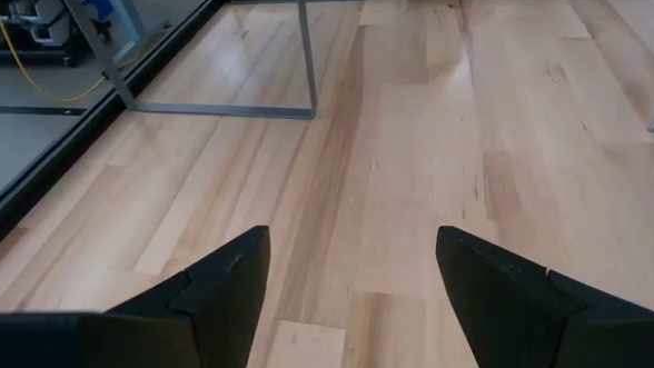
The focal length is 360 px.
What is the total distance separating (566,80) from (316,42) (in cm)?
29.4

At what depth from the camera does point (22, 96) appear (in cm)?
228.1

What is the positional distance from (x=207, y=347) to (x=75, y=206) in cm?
32.1

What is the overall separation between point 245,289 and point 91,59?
3.116 metres

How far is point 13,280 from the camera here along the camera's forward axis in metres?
0.266

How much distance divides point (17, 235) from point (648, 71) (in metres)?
0.604

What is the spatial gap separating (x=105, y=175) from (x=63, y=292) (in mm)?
123

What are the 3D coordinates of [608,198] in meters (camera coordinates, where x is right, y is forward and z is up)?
(0.204, 0.260, -0.010)

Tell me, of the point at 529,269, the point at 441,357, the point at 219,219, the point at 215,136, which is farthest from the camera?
the point at 215,136

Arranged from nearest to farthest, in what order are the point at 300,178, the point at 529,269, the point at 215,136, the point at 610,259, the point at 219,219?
1. the point at 529,269
2. the point at 610,259
3. the point at 219,219
4. the point at 300,178
5. the point at 215,136

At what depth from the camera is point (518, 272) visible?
2.89 inches

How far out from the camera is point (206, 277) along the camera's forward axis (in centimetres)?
7.2

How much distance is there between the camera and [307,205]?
0.940 feet

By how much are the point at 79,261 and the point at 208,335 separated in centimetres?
26.8

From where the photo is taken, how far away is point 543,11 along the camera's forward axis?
18.55 inches

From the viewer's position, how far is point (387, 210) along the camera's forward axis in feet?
0.900

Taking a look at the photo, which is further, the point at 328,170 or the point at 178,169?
the point at 178,169

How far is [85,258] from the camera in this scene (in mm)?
273

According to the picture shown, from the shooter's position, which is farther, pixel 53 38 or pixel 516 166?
pixel 53 38

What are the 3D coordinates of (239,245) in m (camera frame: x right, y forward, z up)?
(-0.022, 0.090, -0.015)

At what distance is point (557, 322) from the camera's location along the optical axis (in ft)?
0.196

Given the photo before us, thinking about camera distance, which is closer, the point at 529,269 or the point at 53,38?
the point at 529,269

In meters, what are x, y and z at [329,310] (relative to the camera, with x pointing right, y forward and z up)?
(0.002, 0.225, -0.079)
